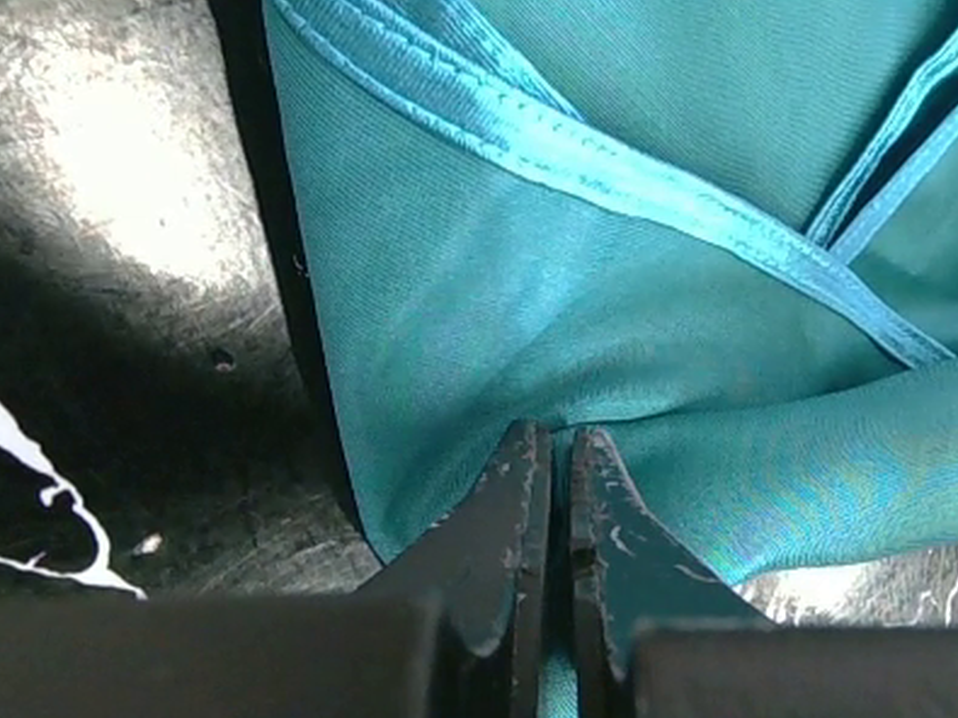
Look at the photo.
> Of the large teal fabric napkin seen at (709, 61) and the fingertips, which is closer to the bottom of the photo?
the fingertips
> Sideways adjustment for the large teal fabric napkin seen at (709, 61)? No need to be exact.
24mm right
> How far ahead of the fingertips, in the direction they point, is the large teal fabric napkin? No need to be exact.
61mm
